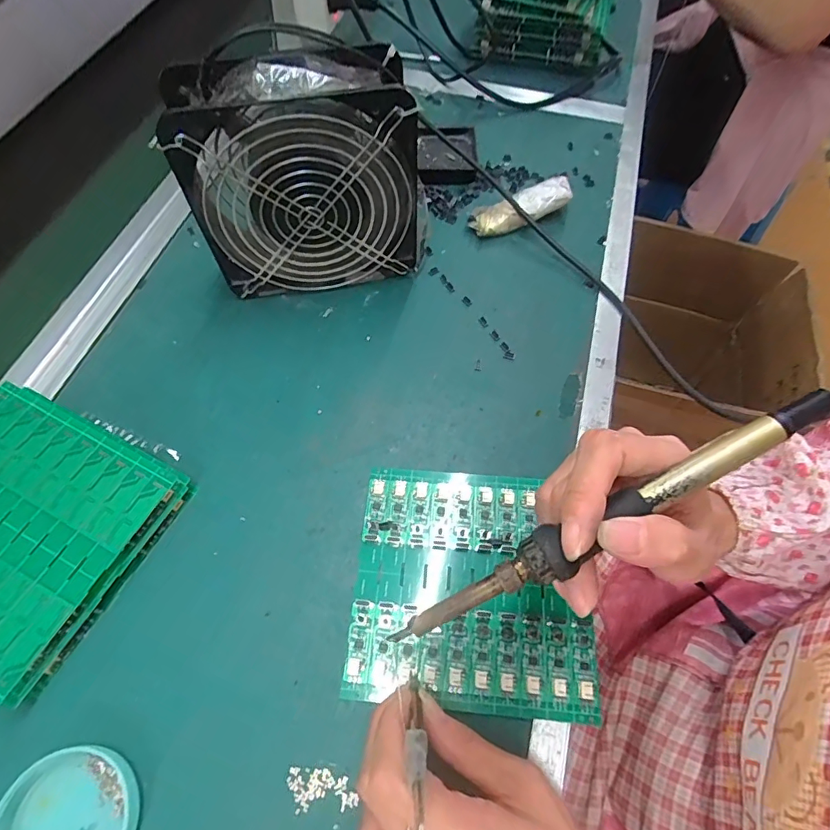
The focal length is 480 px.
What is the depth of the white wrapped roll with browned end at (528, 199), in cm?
42.0
